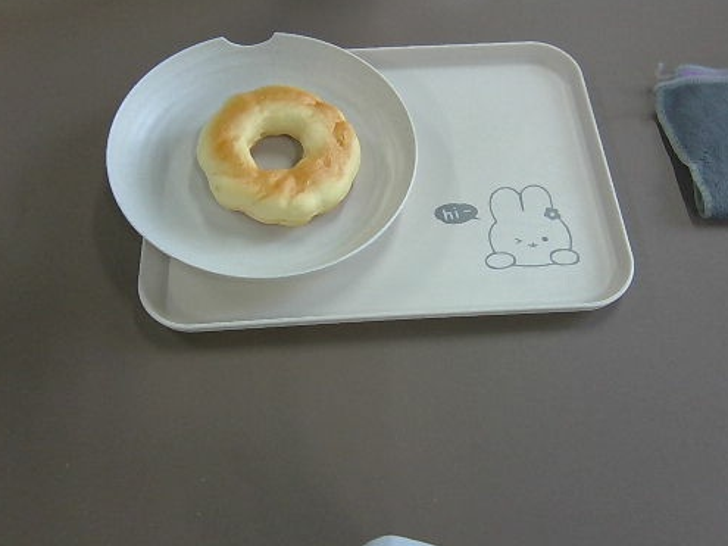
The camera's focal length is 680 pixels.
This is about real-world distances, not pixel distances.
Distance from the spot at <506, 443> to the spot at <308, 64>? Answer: 30 cm
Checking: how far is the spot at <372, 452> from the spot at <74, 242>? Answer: 24 cm
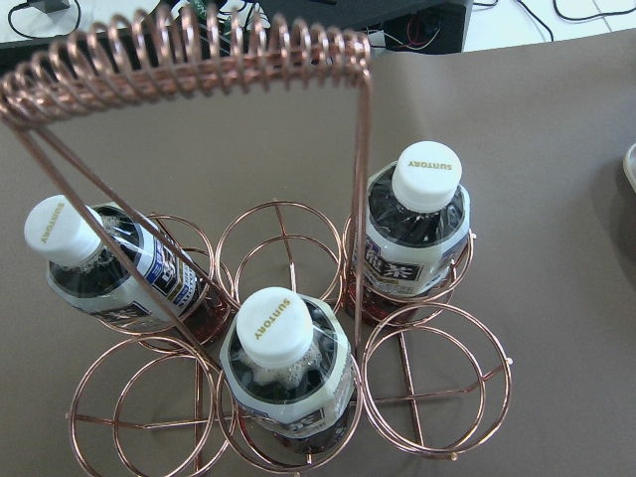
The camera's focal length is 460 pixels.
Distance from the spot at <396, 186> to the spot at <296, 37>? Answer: 13 cm
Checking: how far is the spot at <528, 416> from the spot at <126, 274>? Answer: 32 cm
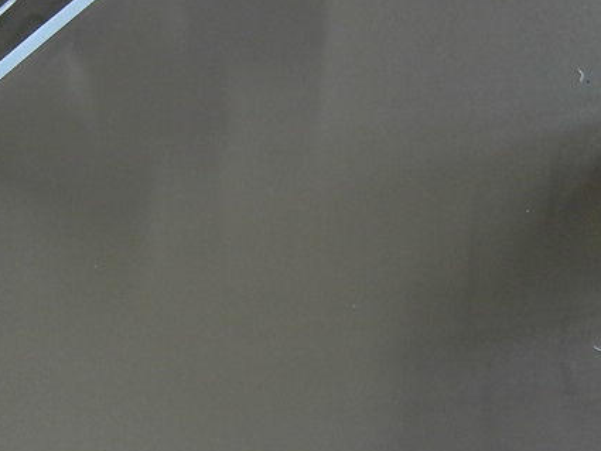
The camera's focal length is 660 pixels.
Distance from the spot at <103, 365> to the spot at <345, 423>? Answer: 15 cm
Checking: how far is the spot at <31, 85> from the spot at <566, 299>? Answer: 35 cm
